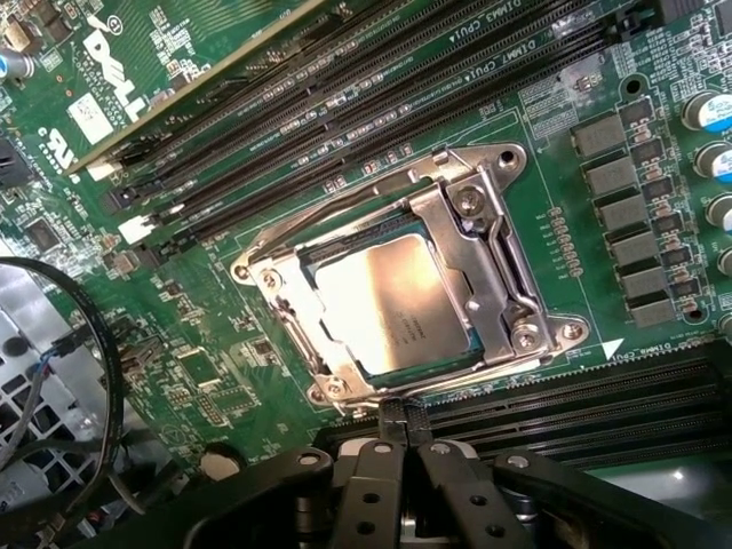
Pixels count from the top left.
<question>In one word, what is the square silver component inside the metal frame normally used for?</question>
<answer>Computing</answer>
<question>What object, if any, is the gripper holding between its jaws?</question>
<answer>The gripper does not appear to be holding any object between its jaws.</answer>
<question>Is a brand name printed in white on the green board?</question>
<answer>Yes, it is.</answer>
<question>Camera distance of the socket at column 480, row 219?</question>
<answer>about 4.9 inches</answer>
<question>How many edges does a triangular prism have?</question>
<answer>Nine edges</answer>
